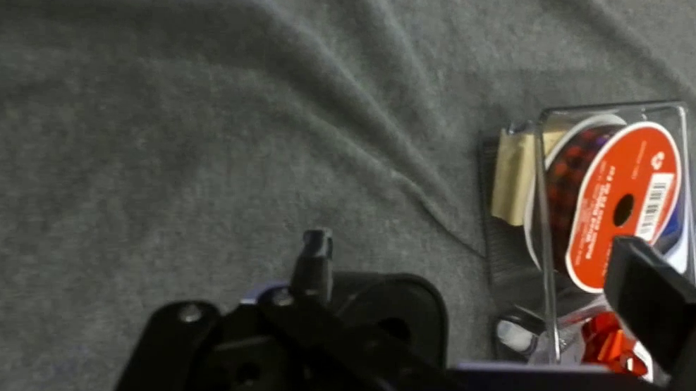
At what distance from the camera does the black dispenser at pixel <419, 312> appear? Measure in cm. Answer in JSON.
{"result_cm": 20.8}

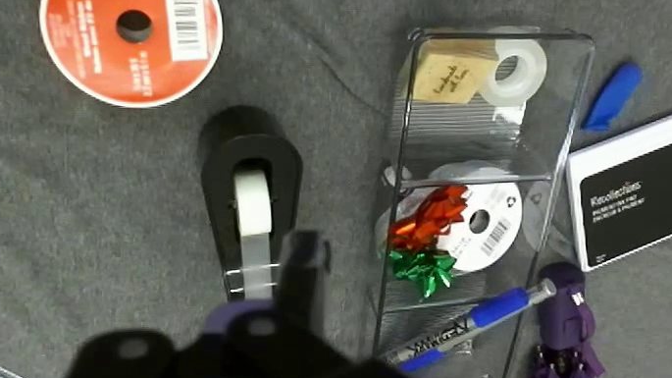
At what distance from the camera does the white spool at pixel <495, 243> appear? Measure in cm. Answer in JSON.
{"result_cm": 56.4}

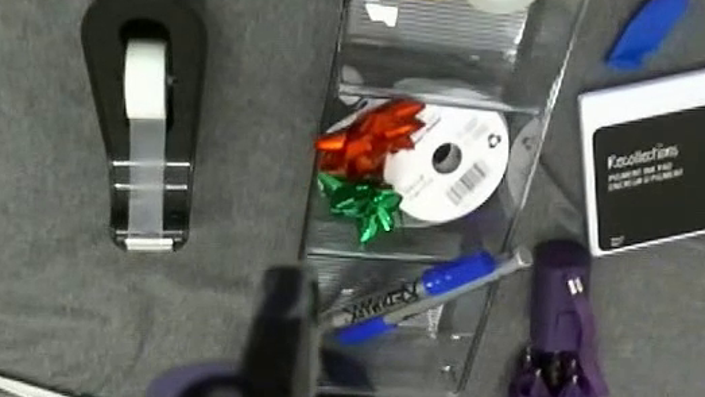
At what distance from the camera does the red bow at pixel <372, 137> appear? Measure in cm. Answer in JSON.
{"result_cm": 55.9}

